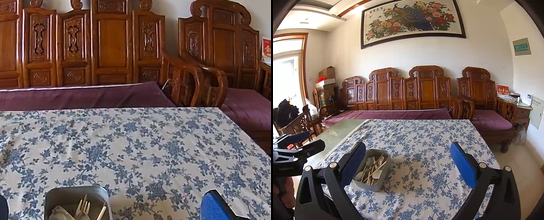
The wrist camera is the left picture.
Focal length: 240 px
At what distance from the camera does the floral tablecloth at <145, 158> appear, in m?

Around 0.650 m

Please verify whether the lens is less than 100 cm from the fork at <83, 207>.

Yes

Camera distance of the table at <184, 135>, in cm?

Around 78.6 cm

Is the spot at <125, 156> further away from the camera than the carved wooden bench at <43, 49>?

No

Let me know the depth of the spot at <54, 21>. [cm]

Around 139.2 cm

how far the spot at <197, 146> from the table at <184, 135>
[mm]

Around 71 mm

